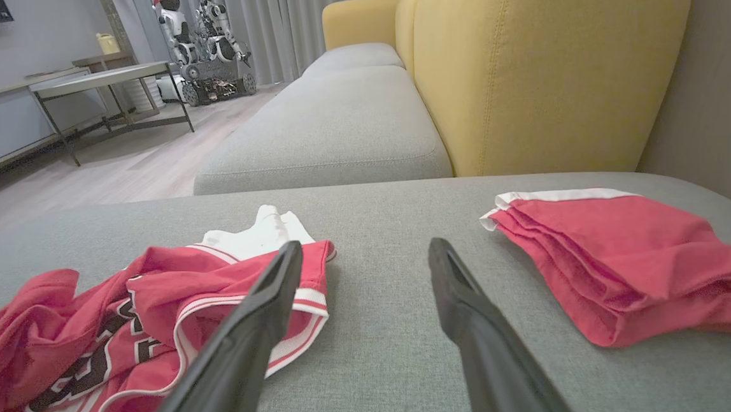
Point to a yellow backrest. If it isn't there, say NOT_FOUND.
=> 544,65
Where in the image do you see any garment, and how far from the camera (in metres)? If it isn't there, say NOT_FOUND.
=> 162,282, 0.21 m
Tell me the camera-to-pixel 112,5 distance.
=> Roughly 2.71 m.
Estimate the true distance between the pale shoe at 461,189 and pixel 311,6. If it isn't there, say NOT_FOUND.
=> NOT_FOUND
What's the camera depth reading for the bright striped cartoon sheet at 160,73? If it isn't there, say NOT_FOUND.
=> NOT_FOUND
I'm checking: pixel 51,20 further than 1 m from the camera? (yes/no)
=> Yes.
